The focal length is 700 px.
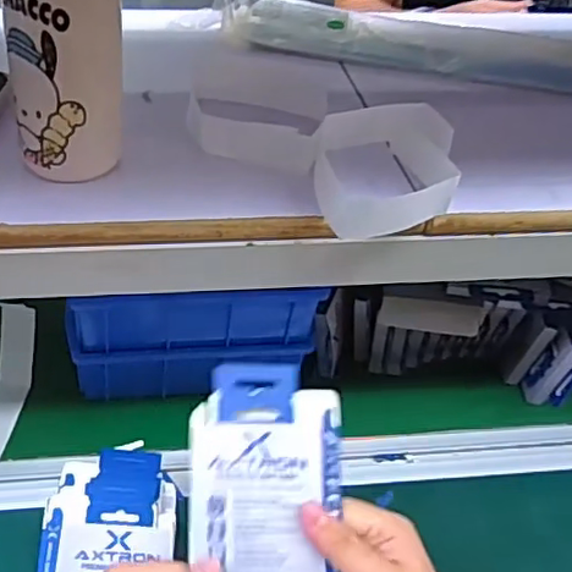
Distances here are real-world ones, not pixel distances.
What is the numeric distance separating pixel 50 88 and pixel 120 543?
305 mm

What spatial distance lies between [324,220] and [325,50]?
21.3cm

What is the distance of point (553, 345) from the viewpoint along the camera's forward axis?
2.026 feet

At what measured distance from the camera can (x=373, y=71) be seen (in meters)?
0.587

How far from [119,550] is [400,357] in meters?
0.287

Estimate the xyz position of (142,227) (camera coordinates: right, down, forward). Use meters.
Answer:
(-0.086, -0.034, 0.403)

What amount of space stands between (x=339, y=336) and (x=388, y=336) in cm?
4.0

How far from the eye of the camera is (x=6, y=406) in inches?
22.12

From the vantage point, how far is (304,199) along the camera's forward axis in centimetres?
43.4

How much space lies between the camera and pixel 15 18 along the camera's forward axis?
34.5 centimetres

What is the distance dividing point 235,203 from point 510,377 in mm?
345

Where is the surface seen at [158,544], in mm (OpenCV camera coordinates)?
(-91, 178, 485)

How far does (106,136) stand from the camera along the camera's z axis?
41.6cm

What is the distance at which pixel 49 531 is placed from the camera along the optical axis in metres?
0.472

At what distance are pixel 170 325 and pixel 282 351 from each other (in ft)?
0.325

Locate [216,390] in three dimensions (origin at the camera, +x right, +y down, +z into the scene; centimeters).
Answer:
(-4.5, 6.3, 43.2)

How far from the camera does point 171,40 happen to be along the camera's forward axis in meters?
0.565

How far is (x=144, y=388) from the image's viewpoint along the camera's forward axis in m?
0.569
